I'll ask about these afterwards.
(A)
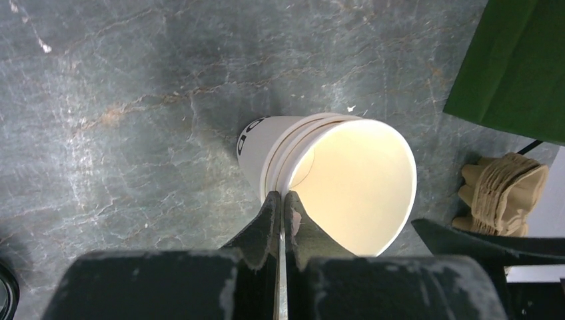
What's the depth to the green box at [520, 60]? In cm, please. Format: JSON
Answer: {"result_cm": 32.3}
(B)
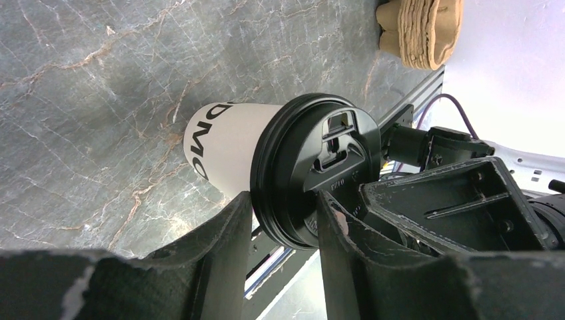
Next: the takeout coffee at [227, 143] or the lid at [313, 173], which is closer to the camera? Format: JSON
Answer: {"result": "lid"}
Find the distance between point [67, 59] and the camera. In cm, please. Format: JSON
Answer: {"result_cm": 15.2}
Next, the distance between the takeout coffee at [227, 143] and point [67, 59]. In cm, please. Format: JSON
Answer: {"result_cm": 9.4}
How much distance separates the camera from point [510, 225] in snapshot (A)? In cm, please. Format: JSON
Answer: {"result_cm": 44.3}
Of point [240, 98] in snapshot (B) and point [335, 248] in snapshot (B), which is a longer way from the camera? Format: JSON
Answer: {"result": "point [240, 98] in snapshot (B)"}
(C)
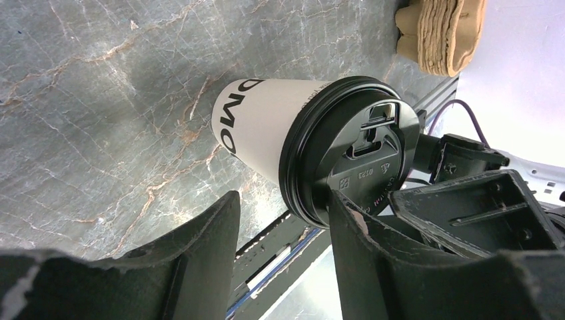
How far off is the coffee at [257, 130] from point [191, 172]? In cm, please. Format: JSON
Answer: {"result_cm": 8.2}
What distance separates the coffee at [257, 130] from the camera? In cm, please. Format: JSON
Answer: {"result_cm": 16.7}
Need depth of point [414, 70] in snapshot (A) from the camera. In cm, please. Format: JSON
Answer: {"result_cm": 34.6}
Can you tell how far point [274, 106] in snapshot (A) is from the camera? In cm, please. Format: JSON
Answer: {"result_cm": 28.0}
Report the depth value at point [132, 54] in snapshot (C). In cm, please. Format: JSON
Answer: {"result_cm": 16.6}
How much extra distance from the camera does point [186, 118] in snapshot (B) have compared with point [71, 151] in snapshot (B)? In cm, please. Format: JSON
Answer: {"result_cm": 4.9}
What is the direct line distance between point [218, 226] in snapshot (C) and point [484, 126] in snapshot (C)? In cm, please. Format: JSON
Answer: {"result_cm": 78.5}
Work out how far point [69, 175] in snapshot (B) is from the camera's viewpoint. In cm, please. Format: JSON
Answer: {"result_cm": 16.8}
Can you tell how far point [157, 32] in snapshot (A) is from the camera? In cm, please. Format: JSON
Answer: {"result_cm": 21.5}
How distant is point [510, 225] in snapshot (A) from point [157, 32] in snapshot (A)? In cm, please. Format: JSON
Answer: {"result_cm": 53.7}
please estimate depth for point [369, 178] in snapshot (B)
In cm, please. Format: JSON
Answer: {"result_cm": 17.6}
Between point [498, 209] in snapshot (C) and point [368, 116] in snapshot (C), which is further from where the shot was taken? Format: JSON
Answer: {"result": "point [498, 209] in snapshot (C)"}
